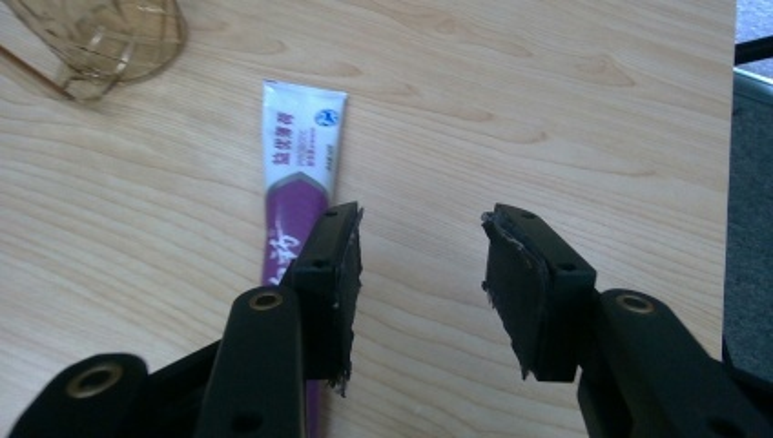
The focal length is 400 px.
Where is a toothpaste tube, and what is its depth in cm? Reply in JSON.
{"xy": [301, 108], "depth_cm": 21.7}
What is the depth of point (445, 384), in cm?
17.8
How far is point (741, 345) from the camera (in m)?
0.909
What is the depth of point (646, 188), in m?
0.223
